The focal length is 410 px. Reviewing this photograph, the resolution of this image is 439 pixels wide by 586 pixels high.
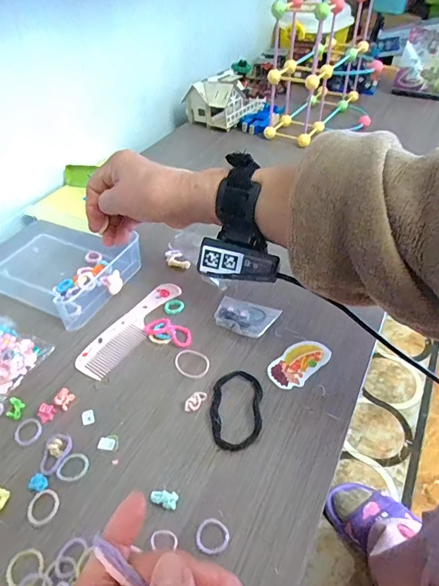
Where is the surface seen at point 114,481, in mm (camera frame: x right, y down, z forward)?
(-77, 139, 304)

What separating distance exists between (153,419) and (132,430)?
1.8cm

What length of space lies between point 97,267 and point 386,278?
31.6 cm

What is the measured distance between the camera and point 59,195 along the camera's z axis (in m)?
0.638

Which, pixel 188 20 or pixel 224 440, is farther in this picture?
pixel 188 20

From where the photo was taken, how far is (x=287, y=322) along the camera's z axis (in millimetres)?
413

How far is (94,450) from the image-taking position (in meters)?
0.319

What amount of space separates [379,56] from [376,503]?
106.9 centimetres

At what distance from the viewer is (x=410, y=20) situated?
1234 millimetres

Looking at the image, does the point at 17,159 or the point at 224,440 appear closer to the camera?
the point at 224,440

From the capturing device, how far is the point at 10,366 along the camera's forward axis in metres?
0.363

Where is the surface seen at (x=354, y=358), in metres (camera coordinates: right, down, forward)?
(0.129, 0.062, 0.388)

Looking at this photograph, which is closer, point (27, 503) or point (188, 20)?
point (27, 503)

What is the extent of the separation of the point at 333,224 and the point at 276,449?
0.177 meters

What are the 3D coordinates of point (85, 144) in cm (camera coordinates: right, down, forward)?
(-20.8, -23.0, 63.2)

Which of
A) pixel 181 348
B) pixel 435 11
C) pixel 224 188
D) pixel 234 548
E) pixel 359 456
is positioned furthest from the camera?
pixel 435 11

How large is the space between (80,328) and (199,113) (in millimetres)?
550

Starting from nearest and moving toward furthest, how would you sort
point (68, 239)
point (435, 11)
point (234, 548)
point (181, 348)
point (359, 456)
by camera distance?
point (234, 548), point (181, 348), point (68, 239), point (359, 456), point (435, 11)

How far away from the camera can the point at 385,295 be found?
27.9 centimetres

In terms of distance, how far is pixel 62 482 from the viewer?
300 millimetres

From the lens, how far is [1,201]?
1.856 feet

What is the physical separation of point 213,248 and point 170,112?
1.948ft

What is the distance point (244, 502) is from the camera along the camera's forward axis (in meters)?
0.291
